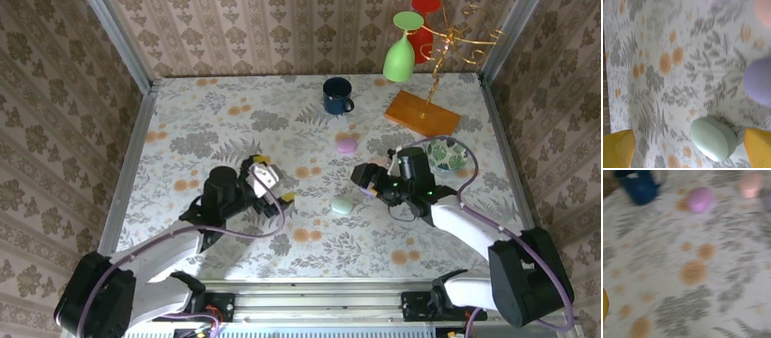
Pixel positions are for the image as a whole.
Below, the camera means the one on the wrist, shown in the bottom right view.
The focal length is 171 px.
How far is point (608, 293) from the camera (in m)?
0.28
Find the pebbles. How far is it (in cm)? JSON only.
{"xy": [700, 199], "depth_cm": 33.7}
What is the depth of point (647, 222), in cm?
37.7
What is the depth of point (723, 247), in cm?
28.0
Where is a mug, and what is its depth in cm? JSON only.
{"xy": [640, 185], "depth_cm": 38.5}
